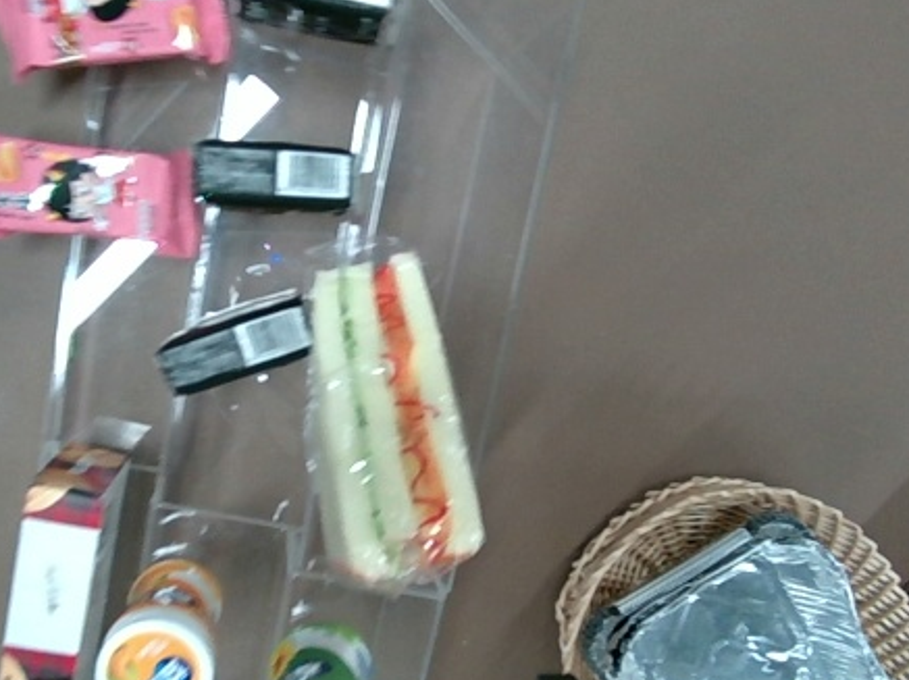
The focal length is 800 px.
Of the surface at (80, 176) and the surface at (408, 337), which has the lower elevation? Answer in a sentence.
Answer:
It's the surface at (80, 176).
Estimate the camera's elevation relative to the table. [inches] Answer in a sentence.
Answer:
The camera is at 20.6 inches.
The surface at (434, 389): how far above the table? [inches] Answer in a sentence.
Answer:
It's 8.2 inches up.
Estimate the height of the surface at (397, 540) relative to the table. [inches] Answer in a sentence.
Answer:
It's 9.9 inches up.
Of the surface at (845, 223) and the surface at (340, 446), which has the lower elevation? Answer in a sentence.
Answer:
It's the surface at (845, 223).
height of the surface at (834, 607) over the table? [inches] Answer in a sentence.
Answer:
Its height is 2.9 inches.
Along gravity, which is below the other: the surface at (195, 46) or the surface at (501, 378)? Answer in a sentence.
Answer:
It's the surface at (501, 378).
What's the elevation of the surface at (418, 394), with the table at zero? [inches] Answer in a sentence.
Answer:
It's 8.2 inches up.
